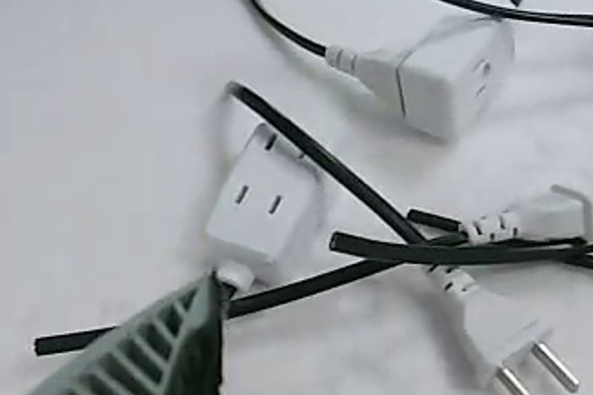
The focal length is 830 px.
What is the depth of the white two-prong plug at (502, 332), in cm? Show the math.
Physical size ≈ 2.0 cm
Opposite edges: (465, 353), (534, 316)
Apparent size = √((534 - 465)² + (353 - 316)²) = 78 px
Depth = focal length × physical size / apparent size = 830 × 2.0 / 78 = 21.3 cm
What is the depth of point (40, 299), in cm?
23.4
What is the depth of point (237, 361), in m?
0.216
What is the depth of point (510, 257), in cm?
21.5
